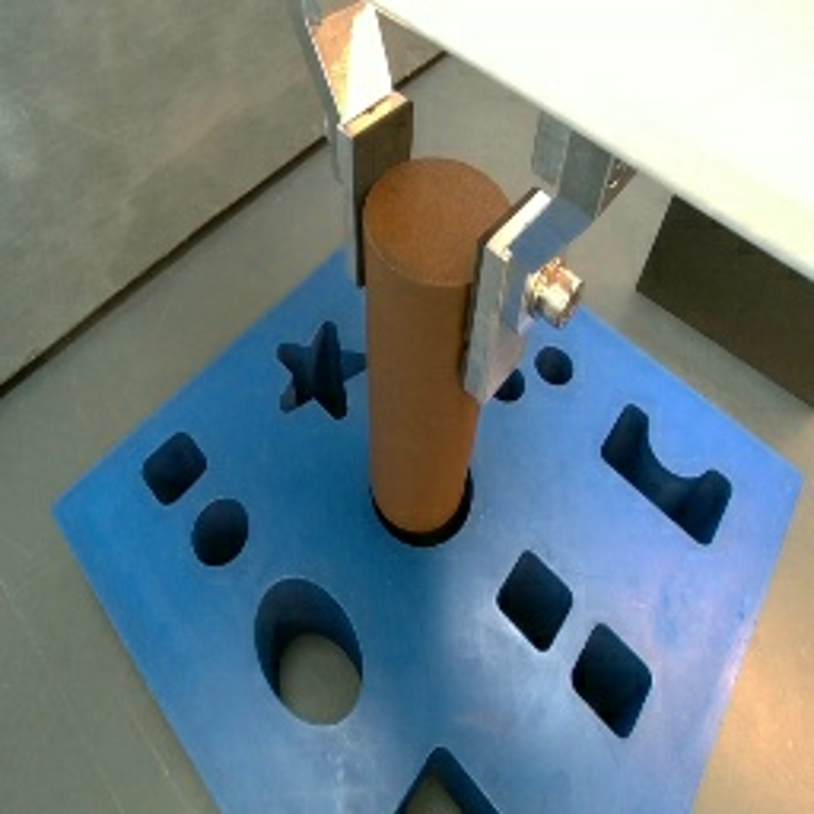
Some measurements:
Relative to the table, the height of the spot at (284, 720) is 5.0 centimeters.
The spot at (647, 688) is 4.8 centimeters above the table.
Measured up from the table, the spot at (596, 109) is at 19.7 centimeters.
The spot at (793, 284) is 4.9 centimeters above the table.
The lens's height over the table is 23.5 centimeters.
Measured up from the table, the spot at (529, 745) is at 5.1 centimeters.
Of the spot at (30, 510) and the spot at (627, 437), the spot at (30, 510) is lower.
